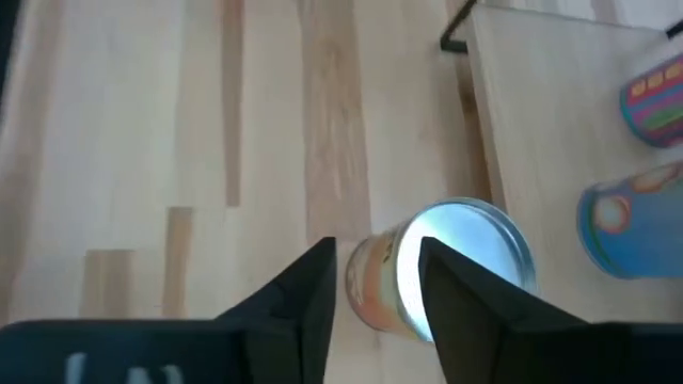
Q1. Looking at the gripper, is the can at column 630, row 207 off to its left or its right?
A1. I'm going with right.

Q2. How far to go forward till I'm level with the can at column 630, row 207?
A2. Approximately 3.6 inches.

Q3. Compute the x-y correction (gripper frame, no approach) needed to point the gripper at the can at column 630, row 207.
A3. Move 6.2 inches right and 0.9 inches down.

